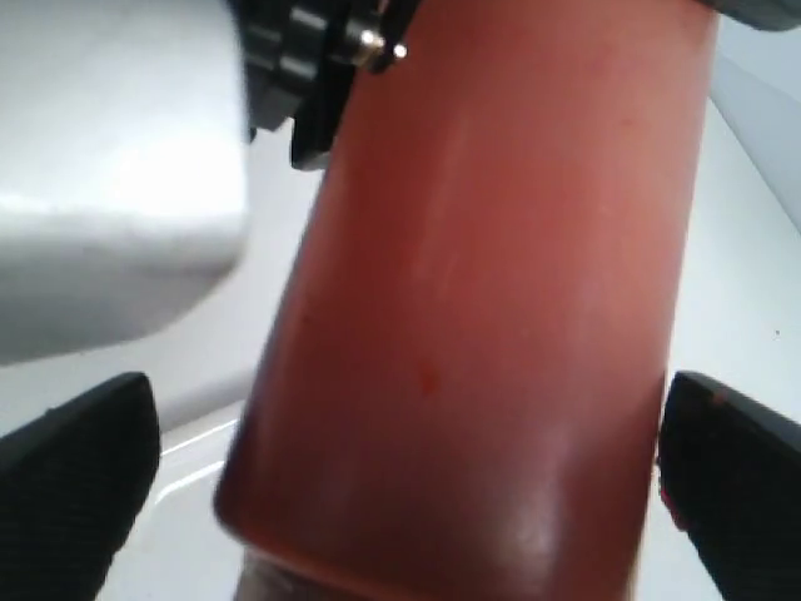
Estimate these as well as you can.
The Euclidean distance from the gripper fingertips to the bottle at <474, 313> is 42 mm.
